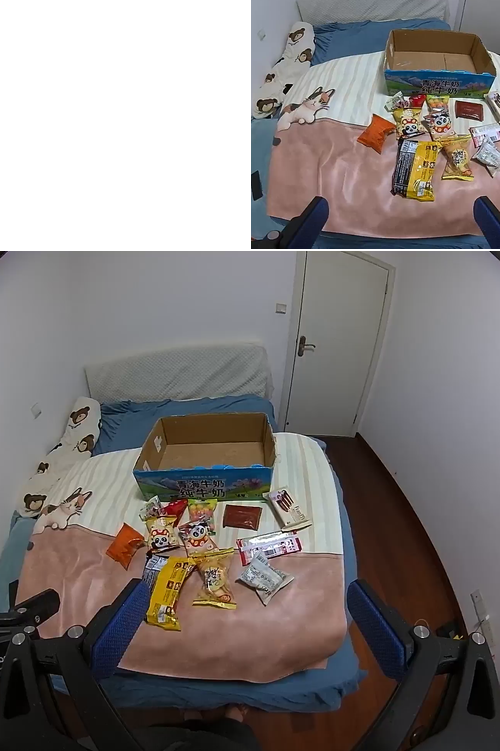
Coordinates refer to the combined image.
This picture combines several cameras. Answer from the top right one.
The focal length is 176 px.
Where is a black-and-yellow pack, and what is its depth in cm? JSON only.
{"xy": [417, 169], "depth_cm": 40.8}
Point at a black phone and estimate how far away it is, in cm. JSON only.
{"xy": [256, 186], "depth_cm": 67.2}
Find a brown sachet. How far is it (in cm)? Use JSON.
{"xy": [468, 109], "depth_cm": 45.9}
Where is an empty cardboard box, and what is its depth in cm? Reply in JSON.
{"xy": [437, 61], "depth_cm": 53.6}
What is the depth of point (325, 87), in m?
0.508
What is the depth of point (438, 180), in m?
0.403
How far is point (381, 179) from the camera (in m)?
0.413
